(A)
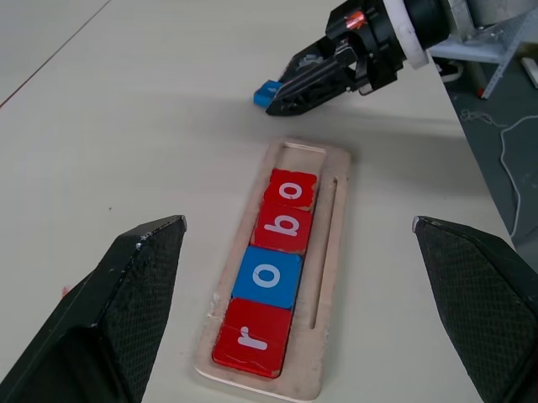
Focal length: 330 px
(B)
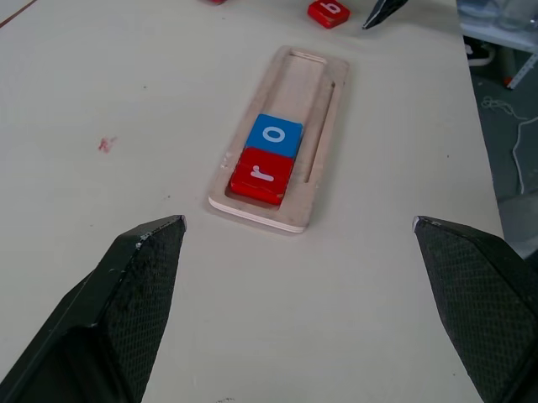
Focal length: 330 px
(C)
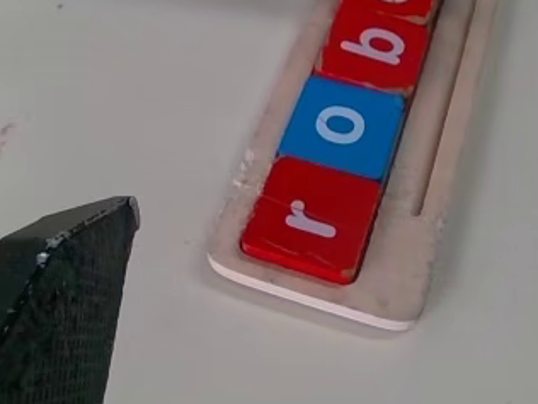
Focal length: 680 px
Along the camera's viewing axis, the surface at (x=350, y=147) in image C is 7in out.
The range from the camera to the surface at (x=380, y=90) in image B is 10in.
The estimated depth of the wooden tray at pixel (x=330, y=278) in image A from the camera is 7in.
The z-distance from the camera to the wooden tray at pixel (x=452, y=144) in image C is 8in.
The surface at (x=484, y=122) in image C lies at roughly 8in from the camera.
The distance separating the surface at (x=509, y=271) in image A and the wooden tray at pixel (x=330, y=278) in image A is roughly 5in.
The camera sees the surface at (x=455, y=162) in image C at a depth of 8in.
